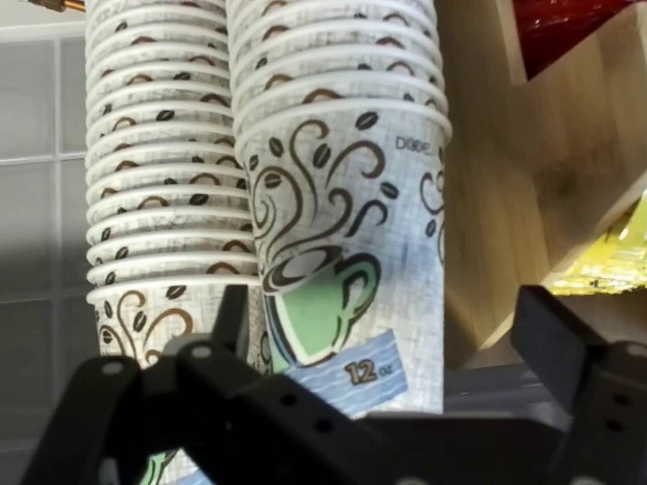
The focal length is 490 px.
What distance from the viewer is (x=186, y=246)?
0.191 m

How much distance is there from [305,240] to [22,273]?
0.276 metres

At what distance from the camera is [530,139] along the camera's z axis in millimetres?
209

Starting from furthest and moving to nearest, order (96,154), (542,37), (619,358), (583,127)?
(542,37)
(96,154)
(583,127)
(619,358)

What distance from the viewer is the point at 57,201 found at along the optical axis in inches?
13.85

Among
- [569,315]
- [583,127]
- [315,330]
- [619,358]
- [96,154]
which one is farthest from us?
[96,154]

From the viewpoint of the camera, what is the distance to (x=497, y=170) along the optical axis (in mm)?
232

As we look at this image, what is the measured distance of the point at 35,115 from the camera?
0.362m

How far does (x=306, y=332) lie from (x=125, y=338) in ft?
0.230

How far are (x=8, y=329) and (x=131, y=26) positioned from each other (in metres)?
0.240

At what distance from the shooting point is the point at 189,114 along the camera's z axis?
0.677ft

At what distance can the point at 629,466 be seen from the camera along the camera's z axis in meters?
0.077

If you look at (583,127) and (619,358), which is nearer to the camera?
(619,358)

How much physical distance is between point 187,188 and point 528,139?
141mm

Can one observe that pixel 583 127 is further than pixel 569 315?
Yes

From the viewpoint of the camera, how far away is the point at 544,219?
20.4 cm

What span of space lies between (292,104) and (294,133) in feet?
0.035

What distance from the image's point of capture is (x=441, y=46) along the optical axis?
0.905 feet

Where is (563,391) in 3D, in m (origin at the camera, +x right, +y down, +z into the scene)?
(0.063, 0.040, 0.137)

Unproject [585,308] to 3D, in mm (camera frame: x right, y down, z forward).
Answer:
(159, 40, 315)

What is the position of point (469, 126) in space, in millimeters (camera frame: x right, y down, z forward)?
(72, -58, 253)

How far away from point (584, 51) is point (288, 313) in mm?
137

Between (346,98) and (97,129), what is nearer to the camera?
(346,98)
